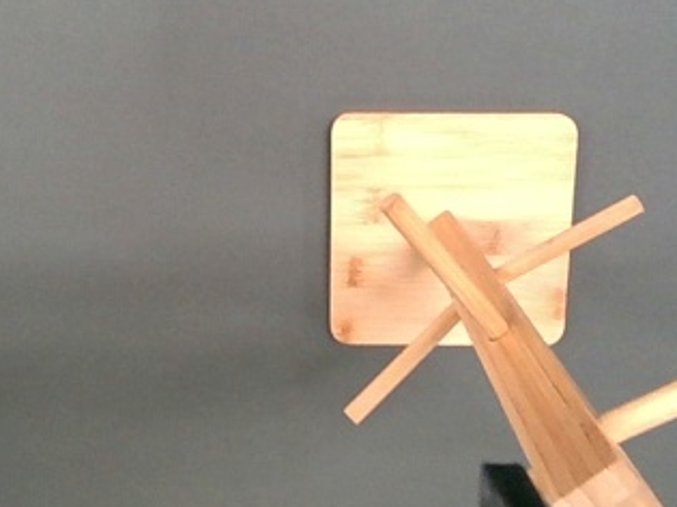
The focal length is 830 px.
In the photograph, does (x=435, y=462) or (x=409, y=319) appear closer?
(x=409, y=319)

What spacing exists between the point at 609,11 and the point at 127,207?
34.7 cm

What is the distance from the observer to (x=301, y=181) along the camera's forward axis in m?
0.569

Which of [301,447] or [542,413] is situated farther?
[301,447]

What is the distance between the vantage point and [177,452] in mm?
619

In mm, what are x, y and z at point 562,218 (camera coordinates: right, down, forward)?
(149, -25, 571)

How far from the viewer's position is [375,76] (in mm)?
552

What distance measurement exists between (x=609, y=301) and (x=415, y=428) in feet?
0.537

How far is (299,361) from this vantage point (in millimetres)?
603

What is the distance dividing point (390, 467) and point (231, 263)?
193 mm

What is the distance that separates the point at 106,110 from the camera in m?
0.551

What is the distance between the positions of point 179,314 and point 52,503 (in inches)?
7.18

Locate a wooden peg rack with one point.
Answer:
(450, 228)

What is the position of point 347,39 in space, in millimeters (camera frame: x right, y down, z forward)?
(5, -142, 545)

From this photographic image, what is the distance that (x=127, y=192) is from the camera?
1.859ft

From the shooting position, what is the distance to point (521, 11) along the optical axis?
0.544 m

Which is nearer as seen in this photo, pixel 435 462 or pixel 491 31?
pixel 491 31

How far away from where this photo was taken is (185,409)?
2.002 ft
